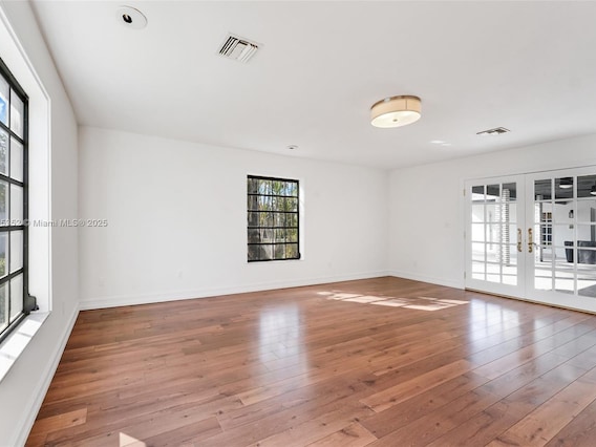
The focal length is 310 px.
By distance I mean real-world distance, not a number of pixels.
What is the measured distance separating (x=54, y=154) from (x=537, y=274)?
6427 millimetres

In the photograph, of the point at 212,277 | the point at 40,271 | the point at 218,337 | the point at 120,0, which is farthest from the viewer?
the point at 212,277

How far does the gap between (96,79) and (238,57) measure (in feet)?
4.81

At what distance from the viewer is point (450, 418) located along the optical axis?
1945 millimetres

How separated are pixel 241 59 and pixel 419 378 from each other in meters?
2.95

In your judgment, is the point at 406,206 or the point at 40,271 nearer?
the point at 40,271

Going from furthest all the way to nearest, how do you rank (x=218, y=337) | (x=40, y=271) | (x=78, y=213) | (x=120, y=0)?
(x=78, y=213)
(x=218, y=337)
(x=40, y=271)
(x=120, y=0)

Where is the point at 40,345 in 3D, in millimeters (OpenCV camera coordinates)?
(-1777, 846, 2182)

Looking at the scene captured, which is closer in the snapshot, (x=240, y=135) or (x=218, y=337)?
(x=218, y=337)

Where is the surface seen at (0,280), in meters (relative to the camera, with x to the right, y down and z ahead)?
(-1.75, 0.34, 1.87)

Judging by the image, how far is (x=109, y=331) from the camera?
11.7ft

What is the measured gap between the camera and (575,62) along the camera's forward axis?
93.5 inches

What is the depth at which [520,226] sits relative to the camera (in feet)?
16.5

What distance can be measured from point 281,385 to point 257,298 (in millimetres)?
2777

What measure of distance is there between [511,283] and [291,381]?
4593 millimetres

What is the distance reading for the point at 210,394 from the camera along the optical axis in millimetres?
2270

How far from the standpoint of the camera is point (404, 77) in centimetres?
271

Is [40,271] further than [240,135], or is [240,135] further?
[240,135]

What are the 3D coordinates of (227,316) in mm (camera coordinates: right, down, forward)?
(-938, 1240, 4122)

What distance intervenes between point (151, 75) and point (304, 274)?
4423 millimetres

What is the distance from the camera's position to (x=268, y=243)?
5.99m

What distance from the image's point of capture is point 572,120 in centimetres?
365

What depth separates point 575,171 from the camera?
14.4 feet
